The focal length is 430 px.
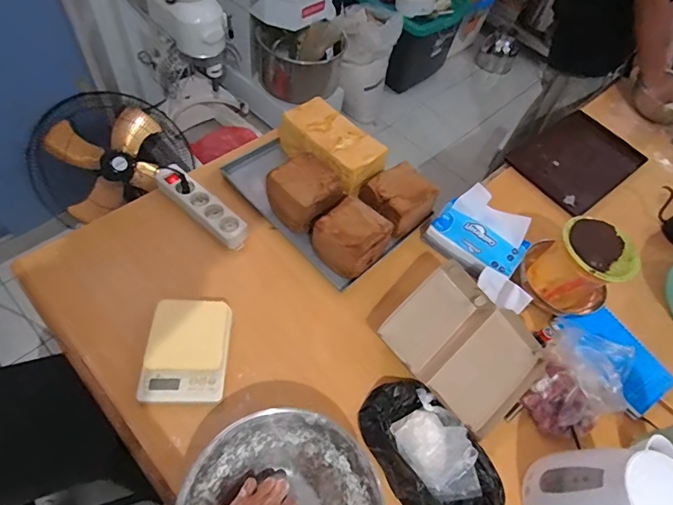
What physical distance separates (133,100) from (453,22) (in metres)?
1.499

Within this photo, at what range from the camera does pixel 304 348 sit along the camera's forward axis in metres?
0.850

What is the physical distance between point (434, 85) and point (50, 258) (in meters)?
2.119

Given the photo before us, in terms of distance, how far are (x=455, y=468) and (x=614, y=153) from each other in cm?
97.4

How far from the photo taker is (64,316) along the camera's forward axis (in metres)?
0.753

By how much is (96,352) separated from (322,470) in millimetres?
437

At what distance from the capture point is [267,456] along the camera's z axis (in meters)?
0.651

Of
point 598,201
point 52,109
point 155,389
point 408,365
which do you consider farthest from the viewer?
point 52,109

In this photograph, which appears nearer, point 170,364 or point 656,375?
point 170,364

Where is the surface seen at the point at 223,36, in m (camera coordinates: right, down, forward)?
(-0.368, -0.704, 1.401)

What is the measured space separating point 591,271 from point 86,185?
4.487ft

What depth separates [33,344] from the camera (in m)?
1.370

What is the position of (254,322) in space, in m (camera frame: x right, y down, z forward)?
(-0.165, 0.140, 0.861)

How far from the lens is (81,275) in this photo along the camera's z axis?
0.783 metres

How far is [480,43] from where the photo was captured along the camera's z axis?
2536 mm

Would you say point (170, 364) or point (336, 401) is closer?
point (170, 364)

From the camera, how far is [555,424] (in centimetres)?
71.1

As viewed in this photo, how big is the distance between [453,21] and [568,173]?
4.378ft

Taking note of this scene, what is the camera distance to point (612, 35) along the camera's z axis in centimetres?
132.3

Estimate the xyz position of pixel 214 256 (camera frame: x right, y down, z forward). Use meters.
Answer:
(-0.237, 0.008, 0.837)

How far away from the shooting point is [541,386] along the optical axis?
738mm

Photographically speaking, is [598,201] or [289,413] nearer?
[289,413]

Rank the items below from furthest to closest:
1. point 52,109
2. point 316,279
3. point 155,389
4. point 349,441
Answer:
1. point 52,109
2. point 316,279
3. point 155,389
4. point 349,441
